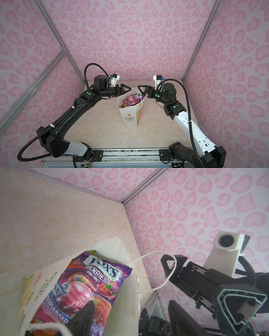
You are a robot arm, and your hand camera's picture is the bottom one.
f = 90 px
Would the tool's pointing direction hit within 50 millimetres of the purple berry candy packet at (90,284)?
nope
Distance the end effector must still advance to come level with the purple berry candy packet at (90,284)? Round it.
0.07 metres
